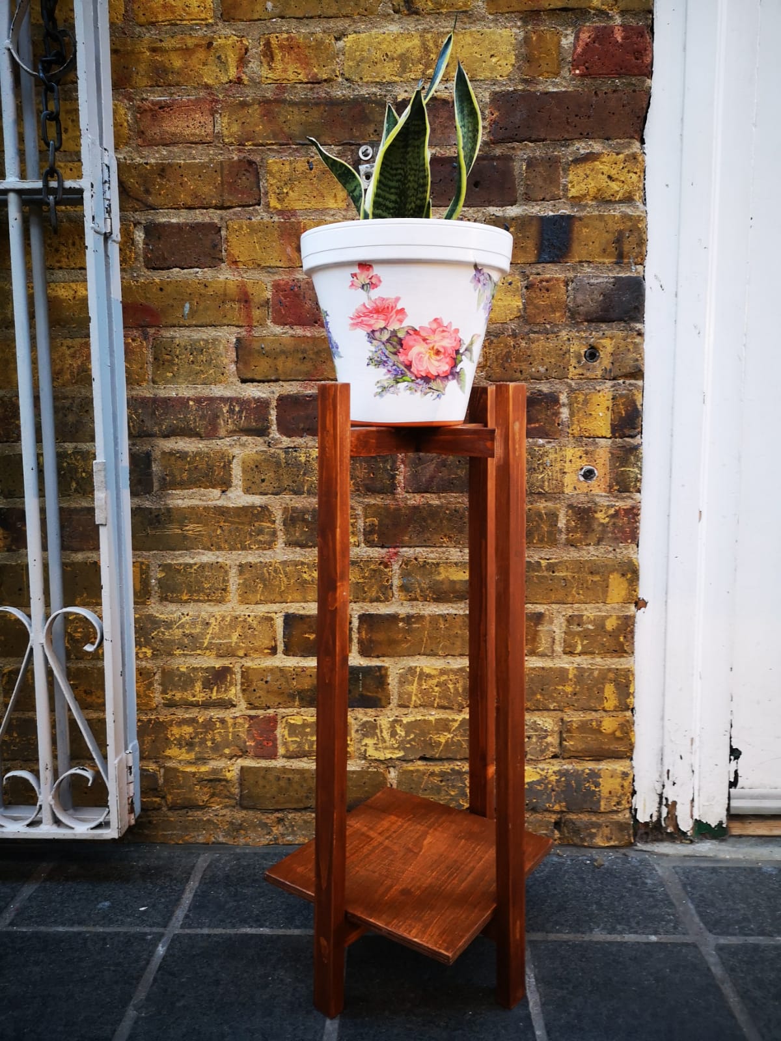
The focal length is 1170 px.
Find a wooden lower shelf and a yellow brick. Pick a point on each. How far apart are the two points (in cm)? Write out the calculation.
Wooden lower shelf: pixel (414, 872), depth ≈ 139.0 cm
Yellow brick: pixel (424, 54), depth ≈ 153.3 cm
Difference in the image plane ≈ 102.5 cm
Depth difference = 153.3 − 139.0 = 14.3 cm
Total distance = √(difference in the image plane² + depth difference²) = √(102.5² + 14.3²) = 103.5 cm
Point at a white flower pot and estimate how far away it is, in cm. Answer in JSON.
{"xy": [405, 311], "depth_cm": 123.0}
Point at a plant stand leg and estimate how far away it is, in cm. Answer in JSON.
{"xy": [330, 701], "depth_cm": 129.3}
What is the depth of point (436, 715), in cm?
165.9
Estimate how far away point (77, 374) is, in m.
1.61
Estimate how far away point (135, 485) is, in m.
1.63
